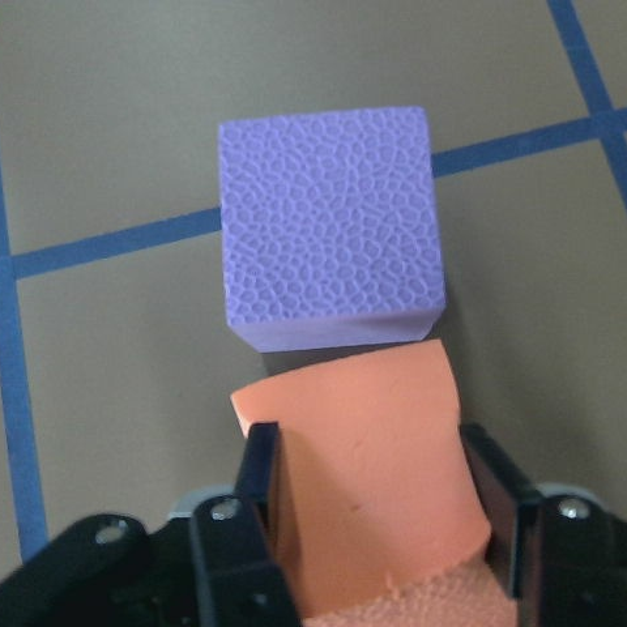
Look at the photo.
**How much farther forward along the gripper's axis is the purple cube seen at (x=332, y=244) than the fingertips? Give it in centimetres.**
1.7 centimetres

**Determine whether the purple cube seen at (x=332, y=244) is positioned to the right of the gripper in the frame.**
no

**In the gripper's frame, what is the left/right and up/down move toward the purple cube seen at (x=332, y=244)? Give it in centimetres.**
1.0 centimetres left; 5.4 centimetres up

